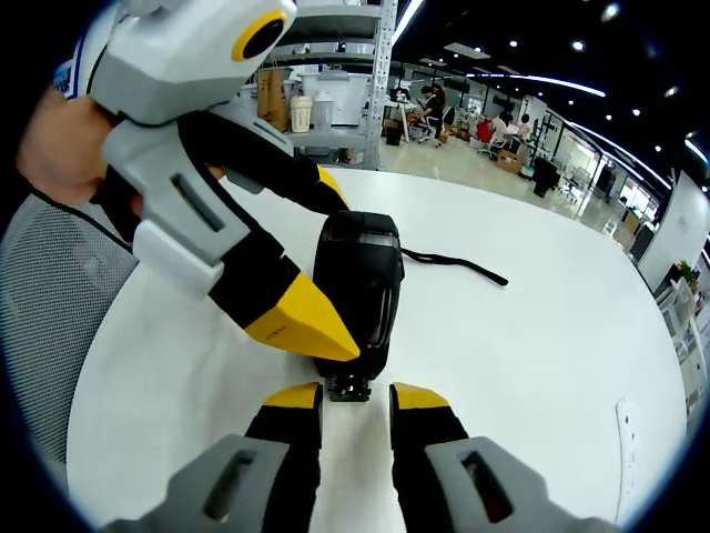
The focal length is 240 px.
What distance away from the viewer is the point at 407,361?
0.515ft

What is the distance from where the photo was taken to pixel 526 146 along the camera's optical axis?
318.8cm

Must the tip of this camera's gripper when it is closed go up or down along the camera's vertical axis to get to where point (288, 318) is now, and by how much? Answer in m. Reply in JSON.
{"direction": "up", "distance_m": 0.048}

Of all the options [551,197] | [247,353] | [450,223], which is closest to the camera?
[247,353]

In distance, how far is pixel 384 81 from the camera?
1.958 ft

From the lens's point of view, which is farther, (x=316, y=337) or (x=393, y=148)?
(x=393, y=148)

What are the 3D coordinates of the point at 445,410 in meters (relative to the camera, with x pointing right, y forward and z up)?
(0.035, 0.078, -0.055)

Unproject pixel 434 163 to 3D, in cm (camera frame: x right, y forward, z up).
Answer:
(106.4, 292.0, 154.2)

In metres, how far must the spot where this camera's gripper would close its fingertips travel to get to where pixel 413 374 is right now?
0.042

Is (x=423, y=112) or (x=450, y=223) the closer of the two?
(x=450, y=223)

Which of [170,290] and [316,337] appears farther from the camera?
[170,290]

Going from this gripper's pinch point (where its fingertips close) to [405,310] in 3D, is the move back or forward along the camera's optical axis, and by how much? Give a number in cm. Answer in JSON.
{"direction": "forward", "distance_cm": 6.4}

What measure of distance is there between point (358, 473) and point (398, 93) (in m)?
4.635

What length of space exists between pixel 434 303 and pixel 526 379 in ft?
0.358

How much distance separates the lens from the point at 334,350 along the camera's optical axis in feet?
0.281

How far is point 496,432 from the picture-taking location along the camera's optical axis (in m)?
0.115

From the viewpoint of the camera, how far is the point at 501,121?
3.247 metres

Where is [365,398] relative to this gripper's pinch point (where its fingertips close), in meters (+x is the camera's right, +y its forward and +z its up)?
(0.000, 0.002, -0.013)

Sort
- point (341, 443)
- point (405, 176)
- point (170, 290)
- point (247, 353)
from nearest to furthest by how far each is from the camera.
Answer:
point (341, 443) → point (247, 353) → point (170, 290) → point (405, 176)

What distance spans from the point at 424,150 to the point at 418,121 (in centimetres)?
69.7

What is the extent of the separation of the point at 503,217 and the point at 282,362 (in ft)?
1.275

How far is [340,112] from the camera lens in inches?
33.05

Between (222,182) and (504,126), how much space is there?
5048 millimetres

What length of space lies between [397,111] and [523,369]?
166.68 inches

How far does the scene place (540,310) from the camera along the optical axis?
19.7cm

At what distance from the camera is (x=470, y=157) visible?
3600 millimetres

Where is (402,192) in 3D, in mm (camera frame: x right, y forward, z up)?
(68, 347, 127)
